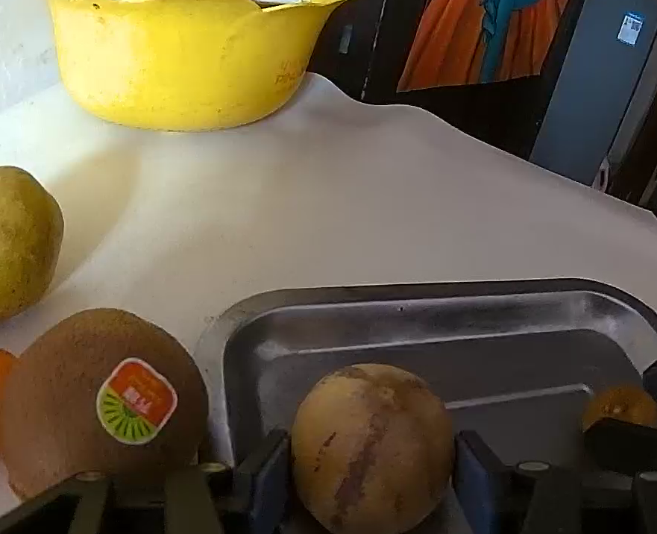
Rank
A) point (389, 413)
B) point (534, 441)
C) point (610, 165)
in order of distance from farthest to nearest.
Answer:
1. point (610, 165)
2. point (534, 441)
3. point (389, 413)

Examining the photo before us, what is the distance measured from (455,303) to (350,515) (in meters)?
0.114

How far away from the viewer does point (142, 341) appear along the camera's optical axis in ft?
0.447

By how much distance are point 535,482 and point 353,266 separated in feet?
0.560

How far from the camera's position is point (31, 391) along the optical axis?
0.120 metres

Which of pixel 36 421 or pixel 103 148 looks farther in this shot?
pixel 103 148

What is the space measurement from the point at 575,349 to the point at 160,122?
0.852ft

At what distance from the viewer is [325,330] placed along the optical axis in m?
0.210

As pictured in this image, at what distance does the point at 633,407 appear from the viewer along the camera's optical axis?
165 mm

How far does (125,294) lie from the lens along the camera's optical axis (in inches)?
8.50

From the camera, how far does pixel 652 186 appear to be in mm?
1989

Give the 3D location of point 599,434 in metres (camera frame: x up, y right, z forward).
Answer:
(-0.055, 0.090, 0.161)

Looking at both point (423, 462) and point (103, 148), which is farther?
point (103, 148)

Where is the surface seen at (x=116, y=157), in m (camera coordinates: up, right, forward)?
(0.065, -0.123, 0.302)

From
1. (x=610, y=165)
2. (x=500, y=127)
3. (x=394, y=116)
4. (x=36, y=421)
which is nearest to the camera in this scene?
(x=36, y=421)

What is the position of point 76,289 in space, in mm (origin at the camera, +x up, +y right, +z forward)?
(-8, -105, 213)

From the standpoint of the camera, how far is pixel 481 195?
0.347m

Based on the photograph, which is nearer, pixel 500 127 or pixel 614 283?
pixel 614 283

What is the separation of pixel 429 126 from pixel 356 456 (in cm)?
33.7

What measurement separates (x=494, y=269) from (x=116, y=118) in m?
0.238

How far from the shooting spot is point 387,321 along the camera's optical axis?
21.5cm

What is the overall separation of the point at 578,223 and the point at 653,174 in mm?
2023

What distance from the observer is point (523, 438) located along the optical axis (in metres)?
0.183
